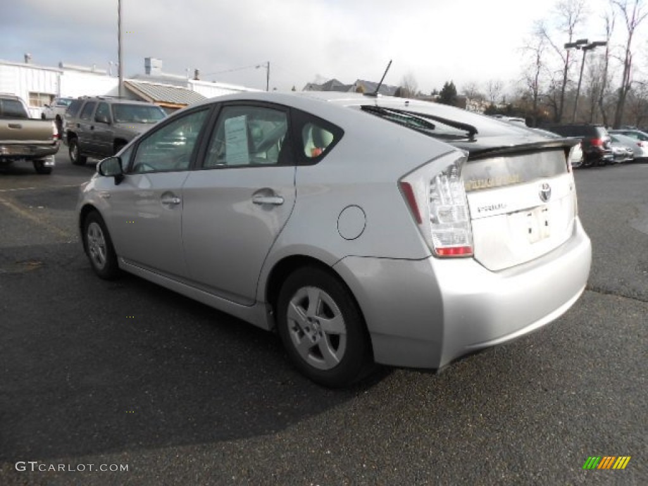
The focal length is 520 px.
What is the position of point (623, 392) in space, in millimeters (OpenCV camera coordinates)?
(1596, 799, 2787)

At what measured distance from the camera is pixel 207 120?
3482 millimetres

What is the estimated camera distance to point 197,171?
3.42 metres

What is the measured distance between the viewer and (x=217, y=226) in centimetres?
317

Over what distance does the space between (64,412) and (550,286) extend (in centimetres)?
249

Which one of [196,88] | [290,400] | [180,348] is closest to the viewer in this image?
[290,400]

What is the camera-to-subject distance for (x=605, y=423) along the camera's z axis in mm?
2516

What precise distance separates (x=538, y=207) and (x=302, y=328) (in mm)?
1398

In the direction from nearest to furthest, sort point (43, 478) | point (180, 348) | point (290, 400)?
1. point (43, 478)
2. point (290, 400)
3. point (180, 348)

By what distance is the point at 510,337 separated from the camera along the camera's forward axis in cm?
245

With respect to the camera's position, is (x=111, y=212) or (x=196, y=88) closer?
(x=111, y=212)

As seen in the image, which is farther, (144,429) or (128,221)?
(128,221)

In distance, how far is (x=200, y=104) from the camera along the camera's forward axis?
361cm

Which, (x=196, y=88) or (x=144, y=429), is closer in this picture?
(x=144, y=429)

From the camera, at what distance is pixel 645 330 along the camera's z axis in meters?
3.60

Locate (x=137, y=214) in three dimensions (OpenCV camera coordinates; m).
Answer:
(-1.39, -0.21, 3.90)

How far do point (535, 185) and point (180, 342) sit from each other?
2.34 m

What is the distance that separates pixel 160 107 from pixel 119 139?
211 cm

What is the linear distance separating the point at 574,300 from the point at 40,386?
9.67ft

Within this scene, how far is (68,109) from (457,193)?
48.4ft

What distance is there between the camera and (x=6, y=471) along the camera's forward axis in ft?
7.07

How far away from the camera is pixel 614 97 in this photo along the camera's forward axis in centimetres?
4997

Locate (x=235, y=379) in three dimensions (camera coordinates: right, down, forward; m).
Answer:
(-0.50, 0.76, 2.92)
